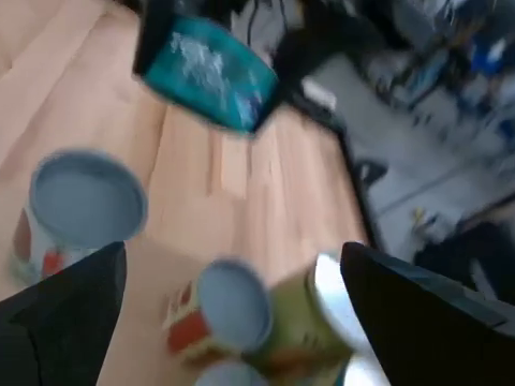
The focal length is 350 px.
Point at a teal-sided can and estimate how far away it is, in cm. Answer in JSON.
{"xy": [205, 73], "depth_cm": 14.8}
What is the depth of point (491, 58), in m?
3.935
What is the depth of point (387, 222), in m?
2.624
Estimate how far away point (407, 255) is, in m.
2.486
